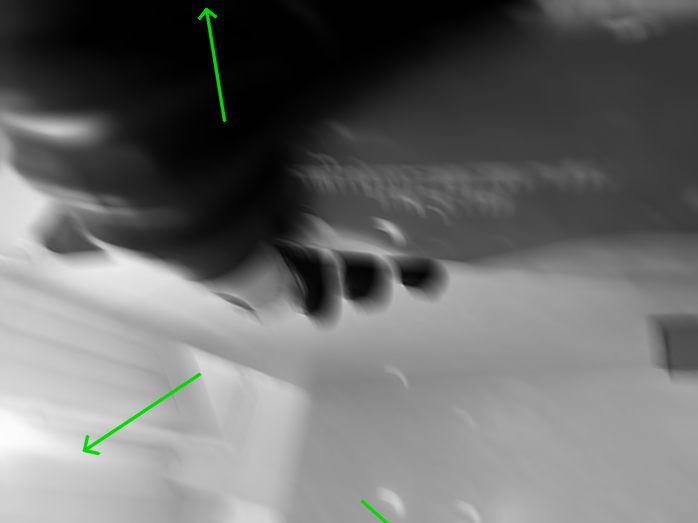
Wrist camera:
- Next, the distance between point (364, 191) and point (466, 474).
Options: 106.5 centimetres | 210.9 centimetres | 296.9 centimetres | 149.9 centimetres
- 149.9 centimetres
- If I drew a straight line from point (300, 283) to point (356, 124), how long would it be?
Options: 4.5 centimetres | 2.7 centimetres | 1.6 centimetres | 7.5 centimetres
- 7.5 centimetres
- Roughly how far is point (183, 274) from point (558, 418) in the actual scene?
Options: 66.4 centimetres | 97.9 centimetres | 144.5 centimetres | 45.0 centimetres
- 144.5 centimetres
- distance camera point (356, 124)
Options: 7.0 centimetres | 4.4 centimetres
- 7.0 centimetres
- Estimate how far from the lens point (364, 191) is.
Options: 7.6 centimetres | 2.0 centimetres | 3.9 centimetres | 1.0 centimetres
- 7.6 centimetres
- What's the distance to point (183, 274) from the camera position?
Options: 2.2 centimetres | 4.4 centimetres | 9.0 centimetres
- 9.0 centimetres
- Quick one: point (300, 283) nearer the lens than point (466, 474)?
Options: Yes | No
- Yes
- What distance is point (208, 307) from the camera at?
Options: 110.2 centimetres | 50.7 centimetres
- 110.2 centimetres
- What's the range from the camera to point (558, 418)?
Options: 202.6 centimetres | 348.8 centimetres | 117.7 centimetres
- 117.7 centimetres
